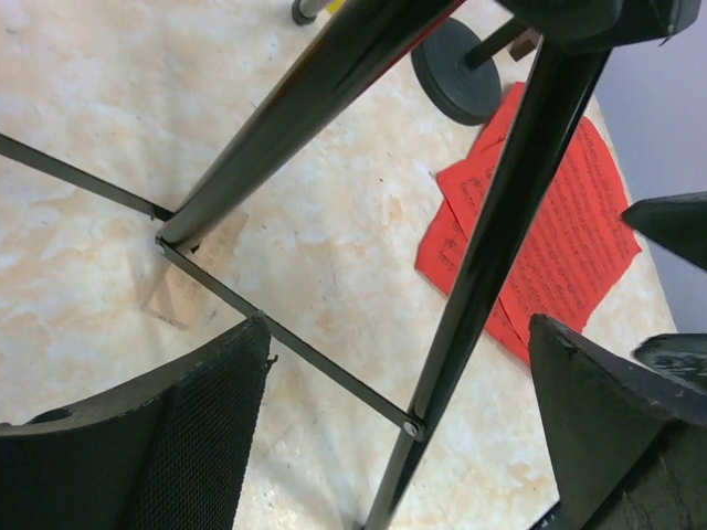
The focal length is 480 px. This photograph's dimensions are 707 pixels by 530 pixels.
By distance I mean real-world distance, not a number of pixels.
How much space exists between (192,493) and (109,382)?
0.173m

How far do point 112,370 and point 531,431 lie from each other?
0.326 m

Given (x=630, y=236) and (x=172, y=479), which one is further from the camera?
(x=630, y=236)

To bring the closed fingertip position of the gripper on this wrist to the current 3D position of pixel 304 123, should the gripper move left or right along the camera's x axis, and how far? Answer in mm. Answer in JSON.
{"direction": "left", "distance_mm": 30}

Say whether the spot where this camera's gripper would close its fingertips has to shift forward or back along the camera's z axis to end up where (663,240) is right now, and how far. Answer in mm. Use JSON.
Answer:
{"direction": "forward", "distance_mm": 33}

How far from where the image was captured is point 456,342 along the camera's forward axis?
0.139m

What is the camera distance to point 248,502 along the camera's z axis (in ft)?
0.867

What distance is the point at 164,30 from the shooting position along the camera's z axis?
1.007ft

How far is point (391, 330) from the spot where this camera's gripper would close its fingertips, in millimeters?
199

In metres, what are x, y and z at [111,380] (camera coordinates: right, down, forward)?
(-0.118, 0.057, 0.246)

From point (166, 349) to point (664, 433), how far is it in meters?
0.244

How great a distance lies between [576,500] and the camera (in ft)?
0.341

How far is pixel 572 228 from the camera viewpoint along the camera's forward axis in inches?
19.87

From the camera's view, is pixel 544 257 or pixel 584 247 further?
pixel 584 247

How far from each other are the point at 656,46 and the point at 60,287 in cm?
73.7

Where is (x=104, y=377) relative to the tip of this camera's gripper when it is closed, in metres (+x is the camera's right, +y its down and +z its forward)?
(-0.136, 0.035, 0.096)

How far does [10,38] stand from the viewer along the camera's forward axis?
0.260m

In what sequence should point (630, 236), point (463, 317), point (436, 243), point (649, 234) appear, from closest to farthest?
1. point (463, 317)
2. point (649, 234)
3. point (436, 243)
4. point (630, 236)

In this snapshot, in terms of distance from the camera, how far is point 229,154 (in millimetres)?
180

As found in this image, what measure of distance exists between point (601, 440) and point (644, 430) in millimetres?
18

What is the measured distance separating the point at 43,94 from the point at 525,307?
383 mm

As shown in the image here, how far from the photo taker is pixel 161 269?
0.271 meters

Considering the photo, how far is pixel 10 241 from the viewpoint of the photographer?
0.238 meters

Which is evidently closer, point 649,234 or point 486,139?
point 649,234

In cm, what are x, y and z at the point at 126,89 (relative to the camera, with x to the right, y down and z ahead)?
(-12.9, -10.0, 28.5)

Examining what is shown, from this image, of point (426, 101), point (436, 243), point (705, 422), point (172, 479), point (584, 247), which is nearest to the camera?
point (705, 422)

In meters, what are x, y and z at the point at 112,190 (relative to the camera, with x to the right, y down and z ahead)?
(-0.128, -0.040, 0.268)
